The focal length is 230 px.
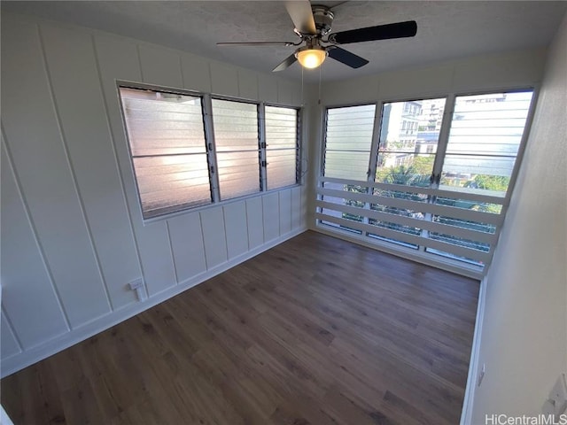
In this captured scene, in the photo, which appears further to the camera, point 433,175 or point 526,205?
point 433,175

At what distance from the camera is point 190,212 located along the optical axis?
2.53m

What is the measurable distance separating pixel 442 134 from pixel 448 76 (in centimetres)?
61

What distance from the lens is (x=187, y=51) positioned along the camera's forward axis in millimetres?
2199

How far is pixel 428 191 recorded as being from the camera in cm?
291

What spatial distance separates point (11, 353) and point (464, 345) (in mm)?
3479

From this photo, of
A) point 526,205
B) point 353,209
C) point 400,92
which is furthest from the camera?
point 353,209

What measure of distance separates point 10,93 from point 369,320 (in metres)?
3.18

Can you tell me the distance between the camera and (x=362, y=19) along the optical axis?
1595mm

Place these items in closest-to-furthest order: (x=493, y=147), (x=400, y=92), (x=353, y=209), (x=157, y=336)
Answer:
(x=157, y=336) < (x=493, y=147) < (x=400, y=92) < (x=353, y=209)

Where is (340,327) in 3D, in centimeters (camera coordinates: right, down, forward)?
(52, 104, 210)

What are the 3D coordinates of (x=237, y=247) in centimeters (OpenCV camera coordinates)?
(-62, 47, 313)

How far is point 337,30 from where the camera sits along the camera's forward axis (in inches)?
69.7

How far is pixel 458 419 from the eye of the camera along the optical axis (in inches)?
55.7

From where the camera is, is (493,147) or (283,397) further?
(493,147)

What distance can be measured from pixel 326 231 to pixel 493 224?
2.23m

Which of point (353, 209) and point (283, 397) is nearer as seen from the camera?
point (283, 397)

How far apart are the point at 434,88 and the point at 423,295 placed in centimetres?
236

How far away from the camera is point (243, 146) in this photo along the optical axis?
2.94 metres

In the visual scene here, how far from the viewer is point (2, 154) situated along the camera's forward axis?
1.48 m

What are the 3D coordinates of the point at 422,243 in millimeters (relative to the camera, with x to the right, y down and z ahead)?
(1863, 411, 3104)

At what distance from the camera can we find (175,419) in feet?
4.69

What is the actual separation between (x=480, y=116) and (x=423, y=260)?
1833 mm
